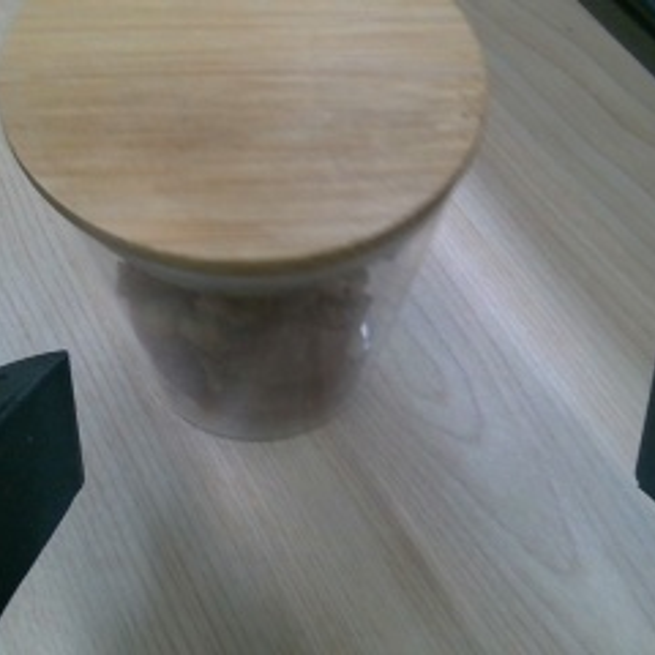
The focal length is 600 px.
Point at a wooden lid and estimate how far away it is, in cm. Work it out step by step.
Position in the image: (244, 132)
Edges: (9, 137), (476, 137)
Apparent size = 476 - 9 = 467 px
Actual size ~ 6.0 cm
Depth = focal length * actual size / apparent size = 600 * 6.0 / 467 = 7.7 cm
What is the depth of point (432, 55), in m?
0.084
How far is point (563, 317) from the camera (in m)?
0.165
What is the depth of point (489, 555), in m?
0.138
